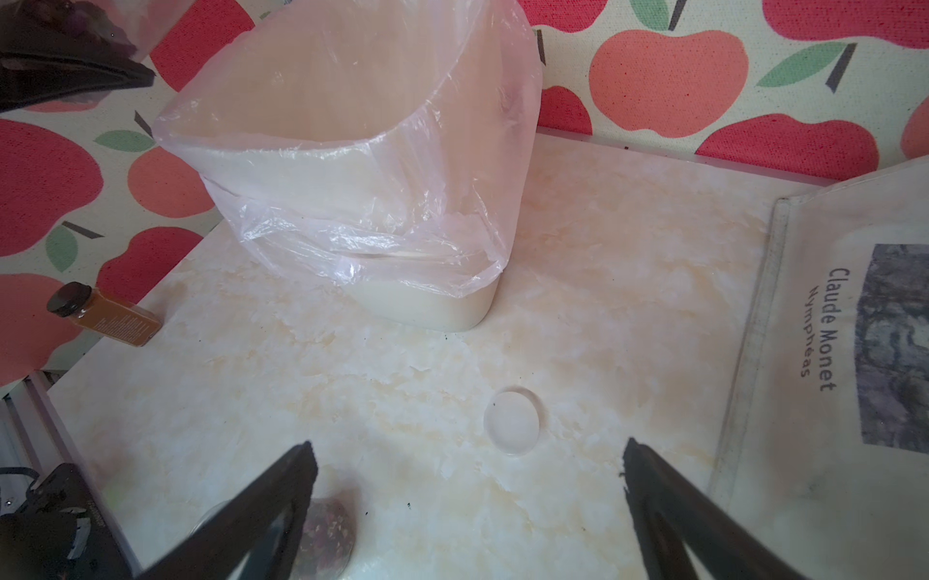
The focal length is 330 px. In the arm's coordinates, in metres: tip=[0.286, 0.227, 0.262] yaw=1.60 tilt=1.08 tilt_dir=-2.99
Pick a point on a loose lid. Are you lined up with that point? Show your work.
Loose lid: pixel (511, 426)
Where the gripper would land, going straight down: (525, 502)
Error right in the image ≈ -0.008 m
Error up in the image ≈ 0.060 m
Image right, in the arm's axes = (cos(yaw), sin(yaw)) = (cos(1.60), sin(1.60)) = (-0.029, 1.000)
Image up, in the arm's axes = (-sin(yaw), cos(yaw)) = (-1.000, -0.029)
Move = error right × image right + error up × image up = -0.008 × (-0.029, 1.000) + 0.060 × (-1.000, -0.029) = (-0.060, -0.010) m
Goal = tip + move = (0.286, 0.227) + (-0.060, -0.010) = (0.226, 0.217) m
Length of the move = √((-0.060)² + (-0.010)²) = 0.061 m
Lined up (within 0.02 m)? 0.061 ≥ 0.02, so no
